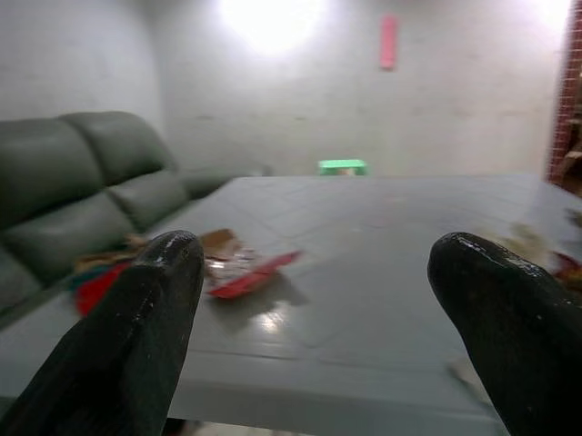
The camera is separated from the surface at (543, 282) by 7.0cm.
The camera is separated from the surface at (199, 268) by 10.1cm.
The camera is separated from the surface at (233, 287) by 41.0cm.
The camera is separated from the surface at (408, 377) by 28.8cm.
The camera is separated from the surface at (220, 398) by 29.4cm.
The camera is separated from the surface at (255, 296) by 41.9cm.
